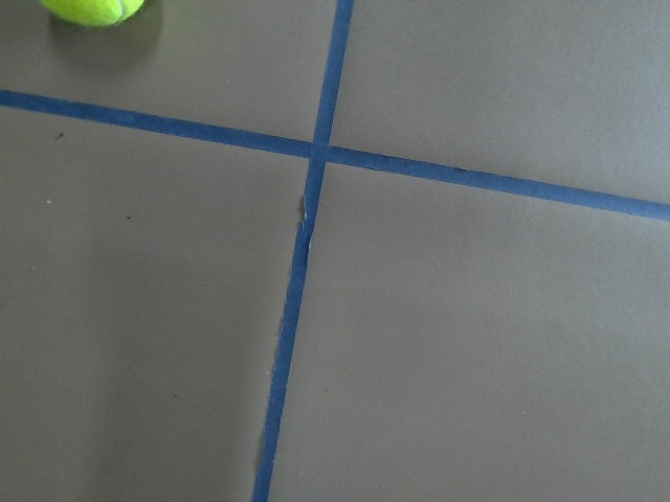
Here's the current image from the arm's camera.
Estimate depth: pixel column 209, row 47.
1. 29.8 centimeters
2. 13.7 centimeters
1.
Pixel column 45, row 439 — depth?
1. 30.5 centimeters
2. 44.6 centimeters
1.
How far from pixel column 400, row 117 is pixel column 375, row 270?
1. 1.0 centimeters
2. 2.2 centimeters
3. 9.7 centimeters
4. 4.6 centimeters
3.
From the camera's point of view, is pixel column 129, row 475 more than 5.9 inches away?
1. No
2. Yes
2.
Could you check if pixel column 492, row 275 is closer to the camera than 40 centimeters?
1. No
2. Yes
2.
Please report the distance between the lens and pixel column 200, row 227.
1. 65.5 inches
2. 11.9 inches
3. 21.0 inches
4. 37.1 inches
2.
